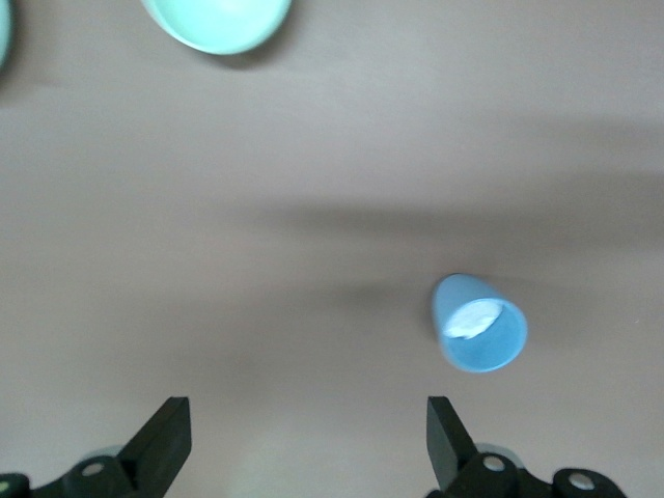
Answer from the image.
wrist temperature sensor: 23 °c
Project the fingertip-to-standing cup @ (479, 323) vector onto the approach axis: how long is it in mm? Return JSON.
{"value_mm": 265}
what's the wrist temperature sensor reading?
the wrist temperature sensor reads 23 °c.
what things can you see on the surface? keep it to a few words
a blue cup and parts of two mint green dishes
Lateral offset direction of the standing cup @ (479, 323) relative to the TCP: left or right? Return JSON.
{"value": "right"}
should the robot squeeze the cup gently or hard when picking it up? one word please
gently
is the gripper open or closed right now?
it's open, with a wide gap between the two fingers.
